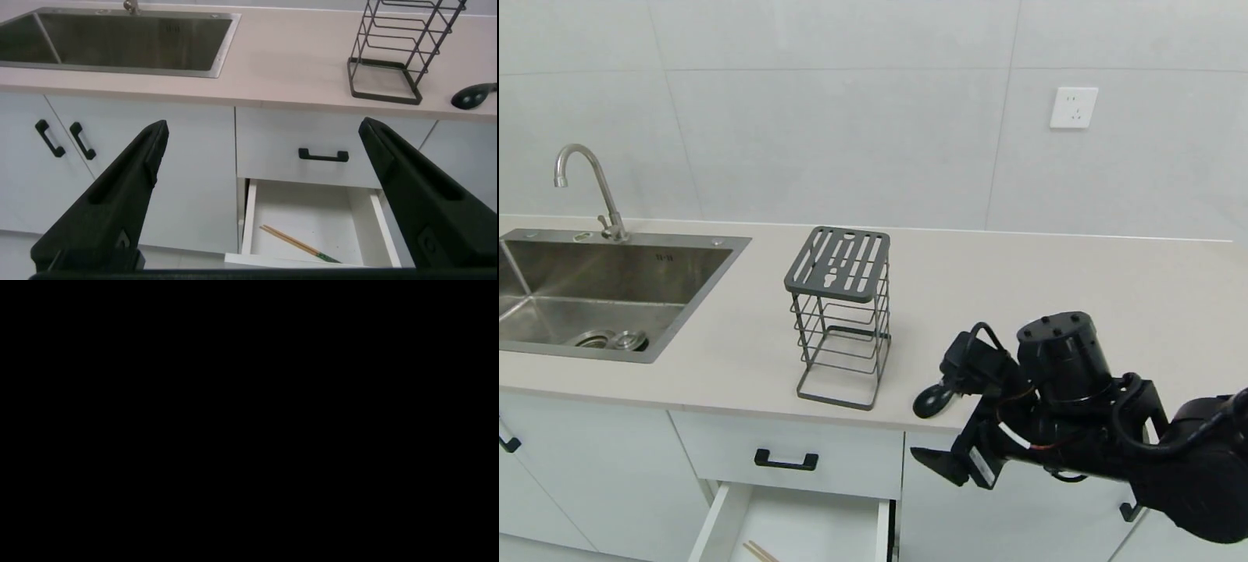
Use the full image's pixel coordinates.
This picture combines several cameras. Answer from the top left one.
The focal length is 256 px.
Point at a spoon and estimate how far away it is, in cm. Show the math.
Pixel: (474, 96)
Endpoints: (471, 85), (478, 106)
Apparent size = sqrt((478 - 471)^2 + (106 - 85)^2) = 22 px
True size ≈ 3.8 cm
Depth = focal length * true size / apparent size = 256 * 3.8 / 22 = 44.2 cm
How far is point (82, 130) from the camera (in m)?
0.56
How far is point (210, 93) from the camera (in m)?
0.46
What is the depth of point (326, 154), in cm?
54.0
